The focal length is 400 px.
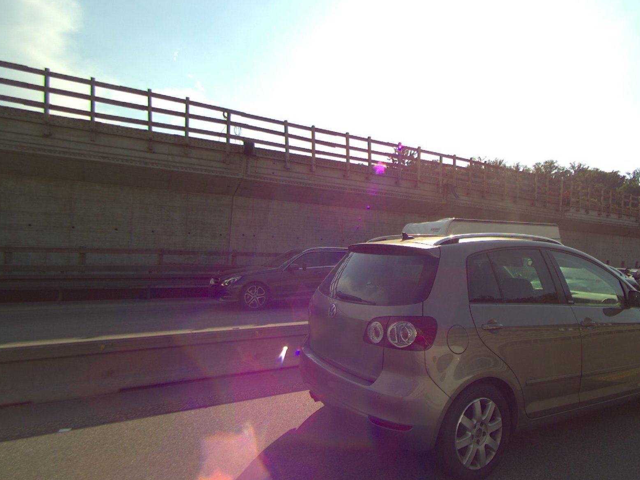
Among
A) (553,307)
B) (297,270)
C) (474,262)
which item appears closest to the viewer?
(297,270)

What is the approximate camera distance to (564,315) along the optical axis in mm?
3075

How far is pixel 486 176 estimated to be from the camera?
67.9 ft

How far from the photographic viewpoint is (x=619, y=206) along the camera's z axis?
2784cm

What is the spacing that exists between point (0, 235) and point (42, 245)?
192 cm

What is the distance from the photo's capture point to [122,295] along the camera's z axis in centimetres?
1186

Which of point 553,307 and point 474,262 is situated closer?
point 474,262

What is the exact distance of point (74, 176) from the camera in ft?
44.3

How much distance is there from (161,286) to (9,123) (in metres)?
6.01

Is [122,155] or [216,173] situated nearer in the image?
[122,155]

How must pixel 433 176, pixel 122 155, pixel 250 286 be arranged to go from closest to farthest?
pixel 250 286
pixel 122 155
pixel 433 176

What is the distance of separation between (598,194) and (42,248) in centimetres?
3034

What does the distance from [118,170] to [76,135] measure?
1.45 meters

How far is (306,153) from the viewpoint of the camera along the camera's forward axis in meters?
16.2

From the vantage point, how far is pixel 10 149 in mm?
12063

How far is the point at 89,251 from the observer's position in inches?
543

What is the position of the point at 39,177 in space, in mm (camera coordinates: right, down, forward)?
(-8682, -1850, 13145)

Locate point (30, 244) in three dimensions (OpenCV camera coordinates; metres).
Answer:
(-8.09, 0.14, 11.86)

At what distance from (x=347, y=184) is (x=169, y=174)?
6908 millimetres

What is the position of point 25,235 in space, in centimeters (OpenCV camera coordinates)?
(-902, -12, 1302)

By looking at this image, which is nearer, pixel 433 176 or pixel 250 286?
pixel 250 286

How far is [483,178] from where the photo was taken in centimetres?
2078

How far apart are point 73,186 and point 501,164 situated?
19.6 meters
